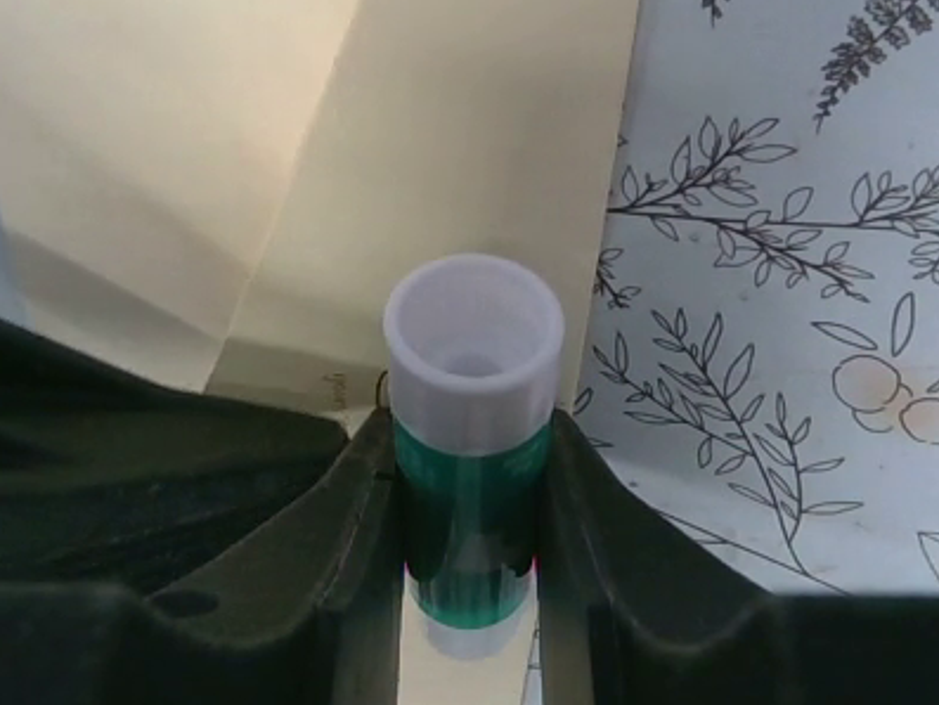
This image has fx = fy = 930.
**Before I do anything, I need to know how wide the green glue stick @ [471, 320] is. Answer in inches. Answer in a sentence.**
The green glue stick @ [471, 320] is approximately 0.7 in in width.

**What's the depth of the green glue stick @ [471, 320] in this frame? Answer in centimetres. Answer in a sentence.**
Relative to the camera, the green glue stick @ [471, 320] sits at a depth of 10.4 cm.

